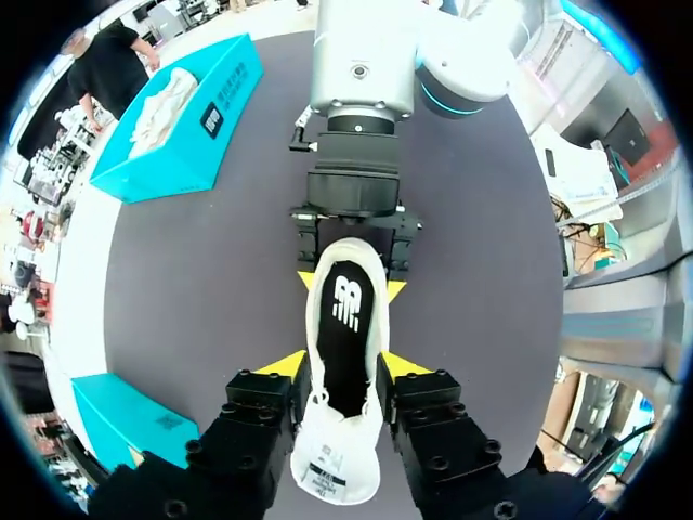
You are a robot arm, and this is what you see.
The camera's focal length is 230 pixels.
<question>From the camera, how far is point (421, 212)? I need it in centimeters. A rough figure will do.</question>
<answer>31</answer>
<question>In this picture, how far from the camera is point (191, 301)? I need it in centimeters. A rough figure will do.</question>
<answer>30</answer>
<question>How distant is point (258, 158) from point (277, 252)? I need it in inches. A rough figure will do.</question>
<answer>7</answer>
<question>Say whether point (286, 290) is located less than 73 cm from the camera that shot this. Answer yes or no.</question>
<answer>yes</answer>
